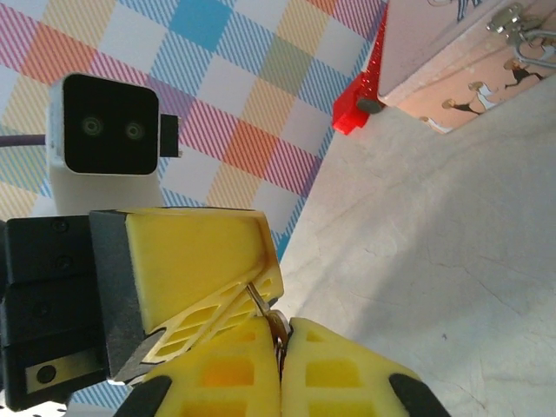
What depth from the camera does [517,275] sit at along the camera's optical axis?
240mm

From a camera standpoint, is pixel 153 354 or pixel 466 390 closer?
pixel 153 354

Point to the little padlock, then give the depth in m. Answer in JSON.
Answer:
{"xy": [278, 330], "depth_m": 0.082}

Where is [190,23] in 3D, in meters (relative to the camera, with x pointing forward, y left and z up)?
(0.600, 0.147, 0.331)

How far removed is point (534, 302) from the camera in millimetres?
224

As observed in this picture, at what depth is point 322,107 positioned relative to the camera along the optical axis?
0.691 meters

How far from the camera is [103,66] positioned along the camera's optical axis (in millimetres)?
571

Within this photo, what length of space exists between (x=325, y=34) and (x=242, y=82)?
0.197 meters

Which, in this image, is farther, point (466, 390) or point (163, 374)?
point (466, 390)

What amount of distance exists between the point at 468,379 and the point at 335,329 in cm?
17.6

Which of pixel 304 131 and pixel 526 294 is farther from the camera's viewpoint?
pixel 304 131

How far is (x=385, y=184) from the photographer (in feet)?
1.395

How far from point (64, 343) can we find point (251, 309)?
0.075 metres

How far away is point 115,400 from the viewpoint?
0.595 meters

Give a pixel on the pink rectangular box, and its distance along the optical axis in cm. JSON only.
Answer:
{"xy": [434, 52], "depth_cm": 28.2}

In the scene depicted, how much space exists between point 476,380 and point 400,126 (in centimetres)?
30.8

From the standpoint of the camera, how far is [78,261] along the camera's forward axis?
132mm

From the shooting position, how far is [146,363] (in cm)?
11.0

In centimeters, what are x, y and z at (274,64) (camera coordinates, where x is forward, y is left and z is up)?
(65.2, 0.0, 27.8)
